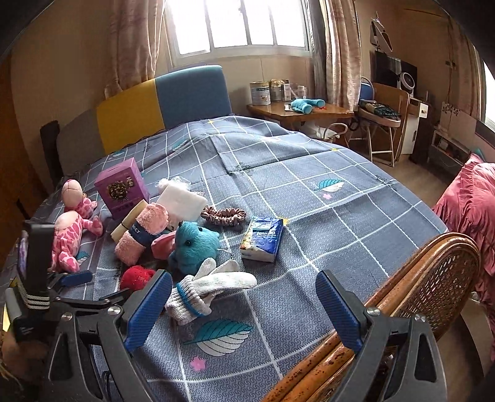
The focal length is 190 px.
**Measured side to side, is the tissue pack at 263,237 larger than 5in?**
No

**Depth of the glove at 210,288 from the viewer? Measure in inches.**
8.2

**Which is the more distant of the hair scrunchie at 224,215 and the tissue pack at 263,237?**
hair scrunchie

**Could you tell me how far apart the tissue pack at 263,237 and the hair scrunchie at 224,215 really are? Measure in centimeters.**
10.6

